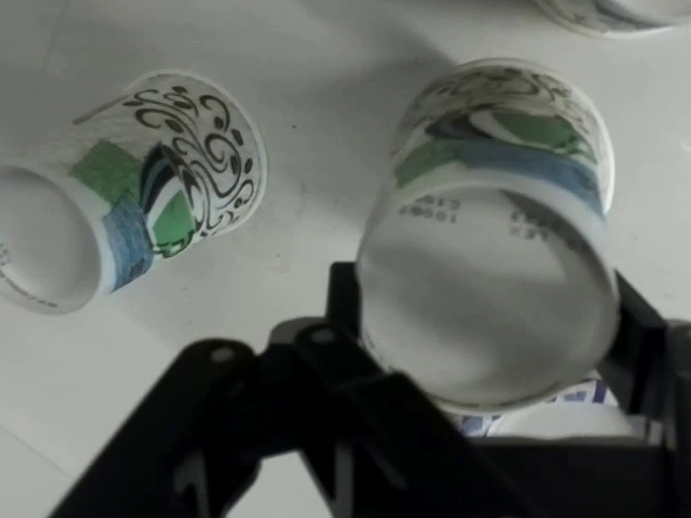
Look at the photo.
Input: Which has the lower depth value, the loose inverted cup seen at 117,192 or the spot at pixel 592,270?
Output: the spot at pixel 592,270
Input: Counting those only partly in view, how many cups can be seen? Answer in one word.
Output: Four
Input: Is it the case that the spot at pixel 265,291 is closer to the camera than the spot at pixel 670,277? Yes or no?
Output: no
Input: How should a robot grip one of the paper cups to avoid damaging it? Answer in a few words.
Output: Gently by the sides, without crushing
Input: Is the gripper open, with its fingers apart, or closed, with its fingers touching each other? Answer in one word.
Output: Open
